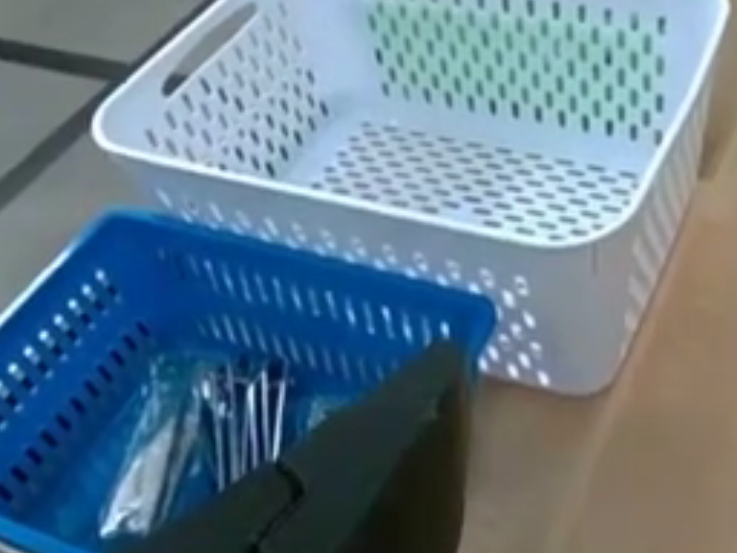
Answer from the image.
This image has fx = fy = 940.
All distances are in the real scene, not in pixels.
how far is it the point at (554, 303) to the point at (395, 191)
Roughly is fine.
147 millimetres
Compute the norm of the vector from the point at (502, 260) to the point at (35, 318). Roughly is fine.
158 millimetres
Let me know the depth of the point at (35, 318). Roughly is fine.
327 millimetres
distance the point at (159, 338) and the point at (427, 177)
Roughly is fine.
128 millimetres
Where along the depth axis is the point at (554, 303), counting from the camera? Roughly is fine.
271 millimetres
